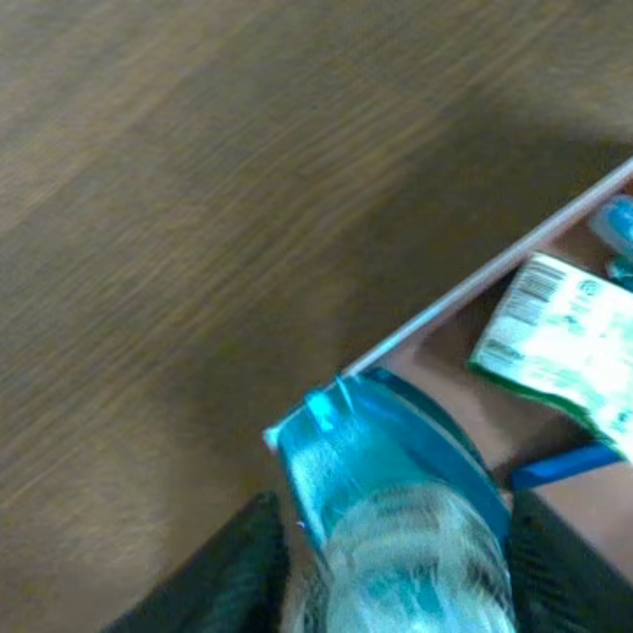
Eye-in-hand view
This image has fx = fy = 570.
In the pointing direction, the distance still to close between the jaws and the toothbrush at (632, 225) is fourteen centimetres.
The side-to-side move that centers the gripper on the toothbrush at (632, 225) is nine centimetres right.
